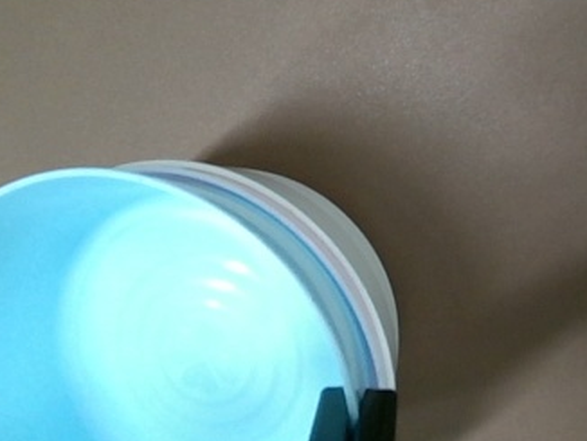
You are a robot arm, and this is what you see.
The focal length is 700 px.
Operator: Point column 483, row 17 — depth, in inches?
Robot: 7.4 in.
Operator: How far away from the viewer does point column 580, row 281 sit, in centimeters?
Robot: Roughly 19.3 cm.
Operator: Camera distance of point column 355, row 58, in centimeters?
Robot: That's 20.6 cm.
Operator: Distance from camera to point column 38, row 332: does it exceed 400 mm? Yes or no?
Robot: No.
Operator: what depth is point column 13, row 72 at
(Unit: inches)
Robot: It's roughly 10.2 in from the lens.
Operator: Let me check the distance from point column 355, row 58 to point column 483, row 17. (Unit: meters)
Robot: That's roughly 0.040 m.
